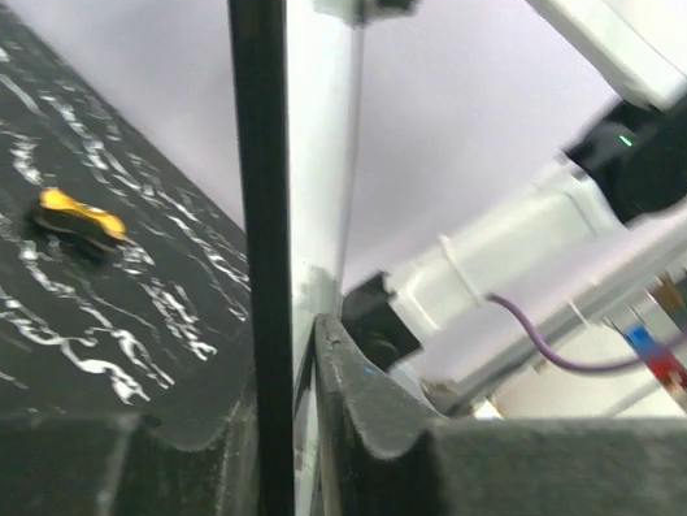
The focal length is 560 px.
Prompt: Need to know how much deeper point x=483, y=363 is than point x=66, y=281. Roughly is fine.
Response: 42 centimeters

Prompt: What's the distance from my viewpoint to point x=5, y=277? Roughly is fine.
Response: 38 centimeters

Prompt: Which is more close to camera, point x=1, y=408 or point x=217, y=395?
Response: Point x=217, y=395

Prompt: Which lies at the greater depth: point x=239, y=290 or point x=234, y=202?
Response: Point x=234, y=202

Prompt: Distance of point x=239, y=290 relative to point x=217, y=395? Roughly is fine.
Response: 56 centimeters

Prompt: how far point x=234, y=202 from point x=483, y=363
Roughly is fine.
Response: 43 centimeters

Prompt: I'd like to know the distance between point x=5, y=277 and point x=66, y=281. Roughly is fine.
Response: 5 centimeters

